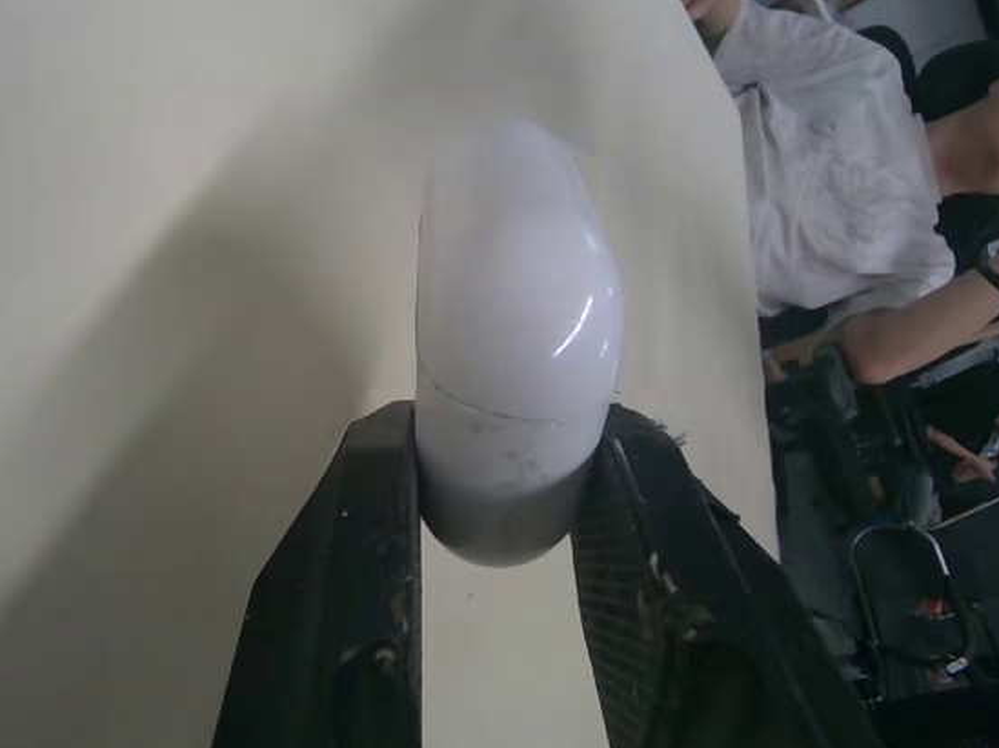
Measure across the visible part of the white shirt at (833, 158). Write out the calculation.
True size ≈ 41.9 cm
Opposite edges: (809, 17), (861, 313)
Size in the image = √((861 − 809)² + (313 − 17)²) = 301 px
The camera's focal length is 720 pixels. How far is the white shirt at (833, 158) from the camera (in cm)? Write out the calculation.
Distance from the camera = focal length × true size / size in the image = 720 × 41.9 / 301 = 100.2 cm
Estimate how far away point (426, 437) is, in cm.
7.5
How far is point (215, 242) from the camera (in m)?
0.125
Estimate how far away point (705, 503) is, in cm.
6.7
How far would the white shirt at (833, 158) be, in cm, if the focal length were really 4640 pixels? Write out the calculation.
Distance from the camera = focal length × true size / size in the image = 4640 × 41.9 / 301 = 645.9 cm
